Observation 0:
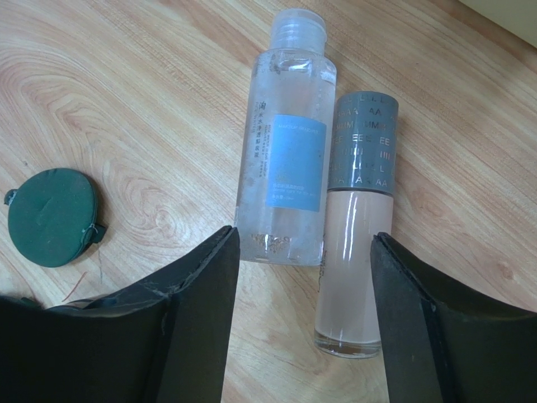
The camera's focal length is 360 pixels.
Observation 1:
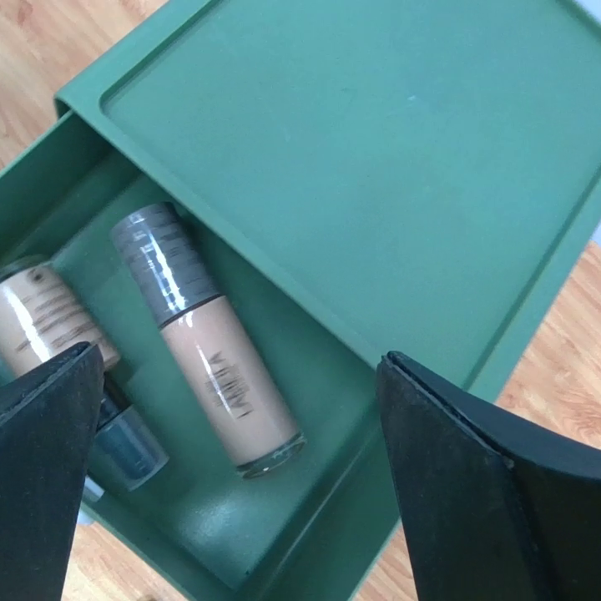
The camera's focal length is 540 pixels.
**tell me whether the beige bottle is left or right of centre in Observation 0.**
right

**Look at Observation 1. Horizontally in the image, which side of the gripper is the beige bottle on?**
left

